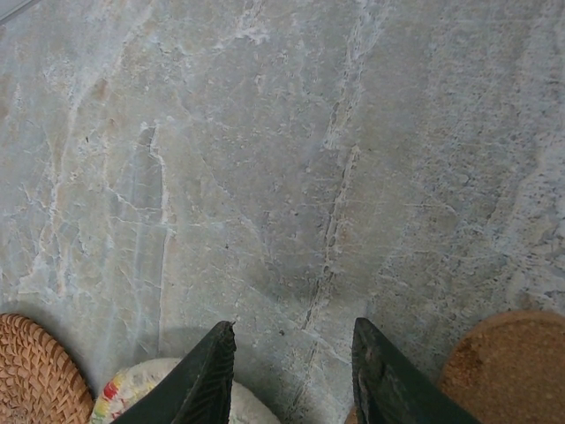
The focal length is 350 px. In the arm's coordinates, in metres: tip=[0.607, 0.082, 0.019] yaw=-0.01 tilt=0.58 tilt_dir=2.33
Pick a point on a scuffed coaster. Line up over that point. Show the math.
Scuffed coaster: pixel (132, 383)
Spot straight below the gripper: (306, 326)
Error right in the picture ≈ -0.064 m
Error up in the picture ≈ -0.028 m
Picture right, in the arm's axes = (cos(yaw), sin(yaw)) = (cos(-0.01), sin(-0.01)) = (1.000, -0.010)
Picture up, in the arm's axes = (-sin(yaw), cos(yaw)) = (0.010, 1.000)
Move = error right * picture right + error up * picture up = -0.064 * (1.000, -0.010) + (-0.028) * (0.010, 1.000) = (-0.064, -0.027) m
New position = tip + move = (0.607, 0.082) + (-0.064, -0.027) = (0.543, 0.055) m
Length of the move = sqrt((-0.064)^2 + (-0.027)^2) = 0.069 m
Lined up before the move (within 0.02 m)? 0.069 >= 0.02, so no
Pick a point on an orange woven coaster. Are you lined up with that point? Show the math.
Orange woven coaster: pixel (44, 389)
Spot straight below the gripper: (306, 326)
Error right in the picture ≈ -0.126 m
Error up in the picture ≈ -0.046 m
Picture right, in the arm's axes = (cos(yaw), sin(yaw)) = (cos(-0.01), sin(-0.01)) = (1.000, -0.010)
Picture up, in the arm's axes = (-sin(yaw), cos(yaw)) = (0.010, 1.000)
Move = error right * picture right + error up * picture up = -0.126 * (1.000, -0.010) + (-0.046) * (0.010, 1.000) = (-0.126, -0.045) m
New position = tip + move = (0.607, 0.082) + (-0.126, -0.045) = (0.481, 0.037) m
Length of the move = sqrt((-0.126)^2 + (-0.045)^2) = 0.134 m
Lined up (within 0.02 m)? 0.134 >= 0.02, so no
